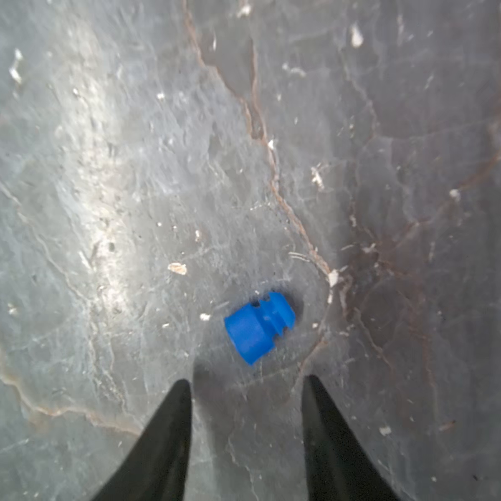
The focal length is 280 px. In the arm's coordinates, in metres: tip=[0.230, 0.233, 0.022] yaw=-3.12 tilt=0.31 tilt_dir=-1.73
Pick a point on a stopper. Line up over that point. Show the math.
Stopper: pixel (257, 327)
Spot straight below the gripper: (242, 381)
Offset right in the picture ~ 0.005 m
Offset up in the picture ~ 0.024 m
Picture right, in the arm's axes = (cos(yaw), sin(yaw)) = (cos(-3.12), sin(-3.12)) = (-1.000, -0.022)
Picture up, in the arm's axes = (-sin(yaw), cos(yaw)) = (0.022, -1.000)
Move = offset right * picture right + offset up * picture up = 0.005 * (-1.000, -0.022) + 0.024 * (0.022, -1.000) = (-0.004, -0.024) m
Target = tip + move = (0.230, 0.233) + (-0.004, -0.024) = (0.226, 0.209) m
Length of the move = sqrt((-0.004)**2 + (-0.024)**2) = 0.024 m
Lined up before moving (within 0.02 m)? 0.024 >= 0.02, so no
